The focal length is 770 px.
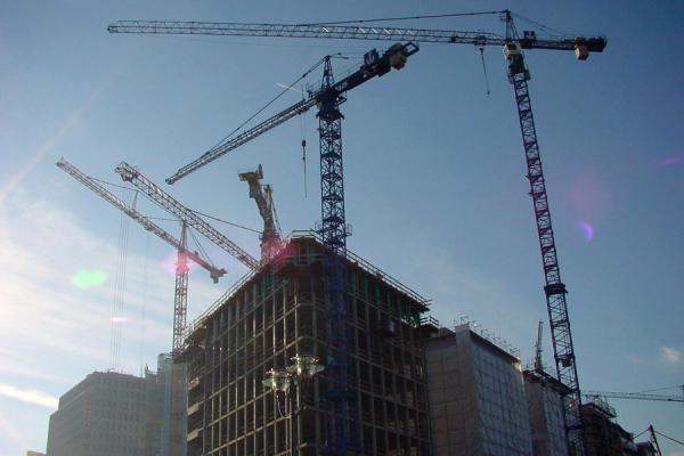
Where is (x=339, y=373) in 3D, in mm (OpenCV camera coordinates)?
(-291, 14854, 78625)

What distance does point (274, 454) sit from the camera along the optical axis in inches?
3093

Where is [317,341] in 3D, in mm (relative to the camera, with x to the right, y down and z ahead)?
(-2545, 11777, 79875)

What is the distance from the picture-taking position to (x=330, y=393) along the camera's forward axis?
7644cm

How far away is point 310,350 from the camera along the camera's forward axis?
79375 millimetres

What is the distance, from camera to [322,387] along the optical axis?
7969 centimetres

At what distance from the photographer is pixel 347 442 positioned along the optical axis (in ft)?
248

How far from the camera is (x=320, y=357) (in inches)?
3142

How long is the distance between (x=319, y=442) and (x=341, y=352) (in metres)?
9.27

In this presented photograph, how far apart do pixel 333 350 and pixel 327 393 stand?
14.9 ft

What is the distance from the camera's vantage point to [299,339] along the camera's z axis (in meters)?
79.1

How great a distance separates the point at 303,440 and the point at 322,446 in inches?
124

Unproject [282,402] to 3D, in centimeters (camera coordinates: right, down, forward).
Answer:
(-616, 1801, 7919)

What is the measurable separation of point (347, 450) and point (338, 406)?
4.43 m

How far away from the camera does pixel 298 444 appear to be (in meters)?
71.5

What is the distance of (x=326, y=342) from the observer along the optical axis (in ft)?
260
